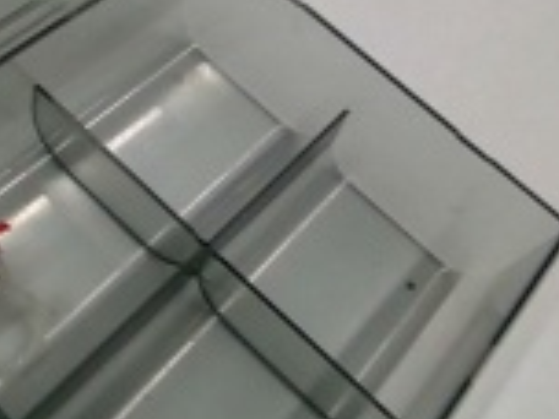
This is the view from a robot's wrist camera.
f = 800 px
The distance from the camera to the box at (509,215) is two hundred eight millimetres.
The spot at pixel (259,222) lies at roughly two hundred twenty-five millimetres from the camera.
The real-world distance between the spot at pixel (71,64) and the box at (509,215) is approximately one hundred nineteen millimetres.
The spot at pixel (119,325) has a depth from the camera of one hundred ninety-nine millimetres.
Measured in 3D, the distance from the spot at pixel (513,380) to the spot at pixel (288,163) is eighty-six millimetres.
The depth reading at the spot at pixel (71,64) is two hundred four millimetres.
